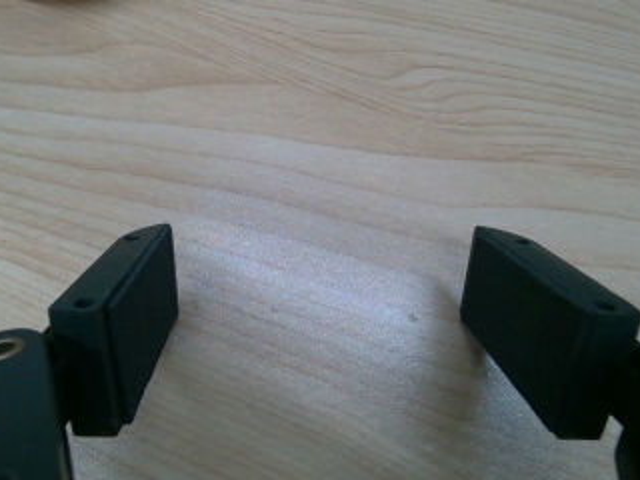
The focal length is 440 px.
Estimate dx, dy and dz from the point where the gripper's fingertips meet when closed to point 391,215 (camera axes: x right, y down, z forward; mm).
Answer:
(19, -13, 6)

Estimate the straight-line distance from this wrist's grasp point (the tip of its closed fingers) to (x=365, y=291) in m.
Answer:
0.01

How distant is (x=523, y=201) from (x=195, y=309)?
93 millimetres

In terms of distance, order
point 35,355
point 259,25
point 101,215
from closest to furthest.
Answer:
1. point 35,355
2. point 101,215
3. point 259,25

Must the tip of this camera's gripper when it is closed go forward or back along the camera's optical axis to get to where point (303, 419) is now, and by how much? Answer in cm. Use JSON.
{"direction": "back", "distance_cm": 2.0}

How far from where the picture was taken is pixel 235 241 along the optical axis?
0.366 ft

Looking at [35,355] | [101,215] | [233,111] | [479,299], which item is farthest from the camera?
[233,111]

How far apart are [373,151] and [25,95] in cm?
11.1

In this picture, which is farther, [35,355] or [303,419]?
[303,419]

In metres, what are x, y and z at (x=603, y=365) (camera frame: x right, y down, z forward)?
(0.040, 0.018, 0.065)

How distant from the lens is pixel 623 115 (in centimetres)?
14.3

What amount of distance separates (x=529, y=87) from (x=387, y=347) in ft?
0.33

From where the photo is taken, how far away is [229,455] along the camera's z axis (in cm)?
8.8

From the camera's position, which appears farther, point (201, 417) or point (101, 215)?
point (101, 215)

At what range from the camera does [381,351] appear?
3.97 inches

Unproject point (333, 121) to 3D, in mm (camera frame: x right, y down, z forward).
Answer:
(4, -36, 133)

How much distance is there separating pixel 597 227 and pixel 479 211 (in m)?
0.03

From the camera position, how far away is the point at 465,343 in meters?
0.10

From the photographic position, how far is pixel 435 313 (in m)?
0.11

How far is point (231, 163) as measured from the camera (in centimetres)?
12.3

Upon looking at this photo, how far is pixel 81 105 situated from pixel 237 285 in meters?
0.08

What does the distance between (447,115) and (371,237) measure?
5.1 cm

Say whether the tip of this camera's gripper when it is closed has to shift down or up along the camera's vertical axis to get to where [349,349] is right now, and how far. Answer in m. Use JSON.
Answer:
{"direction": "down", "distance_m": 0.019}

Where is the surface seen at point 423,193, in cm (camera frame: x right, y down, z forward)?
(2.8, -1.3, 12.3)

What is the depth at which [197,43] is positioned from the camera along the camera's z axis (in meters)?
0.15

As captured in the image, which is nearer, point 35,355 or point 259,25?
point 35,355

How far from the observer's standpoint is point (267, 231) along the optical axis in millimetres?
114
